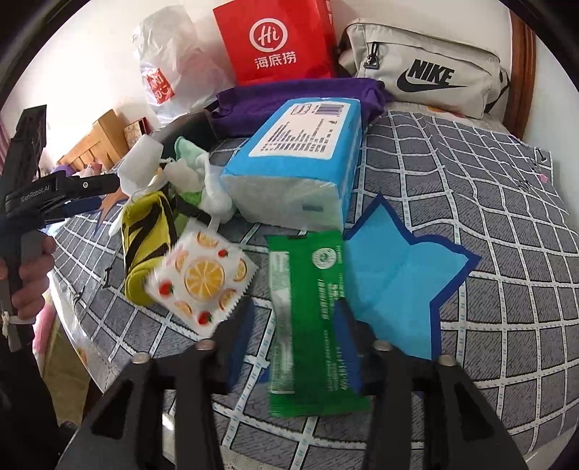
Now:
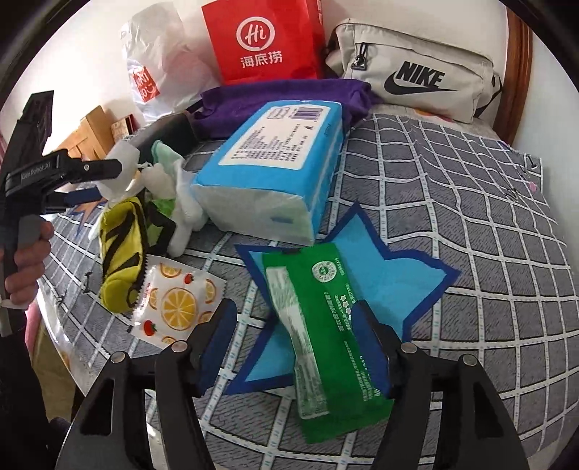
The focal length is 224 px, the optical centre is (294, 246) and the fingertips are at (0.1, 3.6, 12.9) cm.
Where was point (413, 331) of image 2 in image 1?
[441, 313]
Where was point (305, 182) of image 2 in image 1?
[336, 170]
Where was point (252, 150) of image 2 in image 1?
[280, 143]
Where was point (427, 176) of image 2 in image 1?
[444, 168]
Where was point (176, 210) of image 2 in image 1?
[203, 202]
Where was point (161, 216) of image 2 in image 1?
[189, 207]
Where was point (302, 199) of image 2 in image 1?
[334, 186]
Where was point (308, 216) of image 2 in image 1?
[338, 204]
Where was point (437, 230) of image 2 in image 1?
[457, 218]
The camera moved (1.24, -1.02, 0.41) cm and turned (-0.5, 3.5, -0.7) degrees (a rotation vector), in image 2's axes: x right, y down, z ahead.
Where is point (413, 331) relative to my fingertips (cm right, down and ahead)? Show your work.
Same point in image 1: (441, 313)
Lens distortion: large, but it mostly cancels out here
With the camera's turn undone = (441, 313) rotated by (0.5, -3.5, 0.7) degrees = (421, 310)
Shift in y = 310 - 331 = -21 px
Pixels from centre = 310 - 246 = 64 px
Depth = (focal length * move down - pixels from centre * move ahead) / shift = (224 * (-1.02) - 64 * 0.41) / (-21) = (-228.48 - 26.24) / (-21) = -254.72 / (-21) = 12.1 cm
Right of the camera ~ 7.6 cm
Down from the camera ~ 5.5 cm
From the fingertips = (right, down, depth) - fingertips = (7.6, 5.5, 12.1) - (0.1, 3.6, 12.9) = (7.5, 1.9, -0.8) cm
Would closing now pinch that exact spot? no
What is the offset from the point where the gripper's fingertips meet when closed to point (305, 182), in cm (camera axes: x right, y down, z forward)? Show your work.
Same point in image 1: (336, 170)
Lens distortion: too large to triangulate
Depth ~ 13.2 cm
Right of the camera = (x - centre x) * depth / focal length = (305 - 294) * 13.2 / 224 = 0.6 cm
Down from the camera = (y - centre y) * depth / focal length = (182 - 246) * 13.2 / 224 = -3.8 cm
From the fingertips = (right, down, depth) - fingertips = (0.6, -3.8, 13.2) - (0.1, 3.6, 12.9) = (0.5, -7.4, 0.3) cm
Would closing now pinch that exact spot? no
